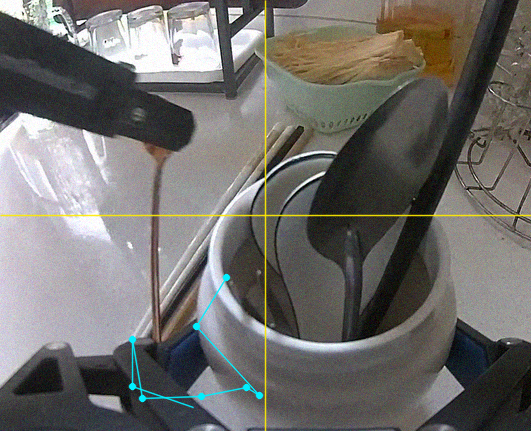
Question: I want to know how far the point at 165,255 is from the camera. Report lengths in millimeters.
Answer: 282 millimeters

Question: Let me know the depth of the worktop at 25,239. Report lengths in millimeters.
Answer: 307 millimeters

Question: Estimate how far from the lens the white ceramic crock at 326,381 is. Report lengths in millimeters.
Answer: 89 millimeters

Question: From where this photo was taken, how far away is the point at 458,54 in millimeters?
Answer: 389 millimeters

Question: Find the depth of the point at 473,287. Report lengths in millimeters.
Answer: 235 millimeters

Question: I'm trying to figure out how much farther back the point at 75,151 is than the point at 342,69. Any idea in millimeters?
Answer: 66 millimeters

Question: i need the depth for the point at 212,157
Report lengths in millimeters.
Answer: 357 millimeters

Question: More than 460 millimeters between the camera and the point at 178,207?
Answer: nope

